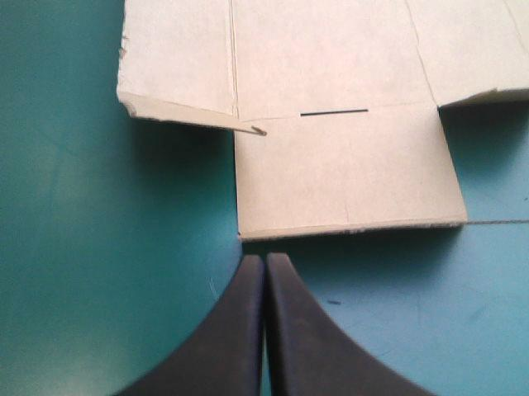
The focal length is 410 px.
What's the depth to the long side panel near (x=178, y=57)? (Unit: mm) 364 mm
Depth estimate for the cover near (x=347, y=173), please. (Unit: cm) 34.0 cm
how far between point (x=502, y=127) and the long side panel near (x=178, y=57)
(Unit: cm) 29.1 cm
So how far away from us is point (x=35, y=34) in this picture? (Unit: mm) 394 mm
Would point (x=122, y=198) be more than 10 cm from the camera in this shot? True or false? True
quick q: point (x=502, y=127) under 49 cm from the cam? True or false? True
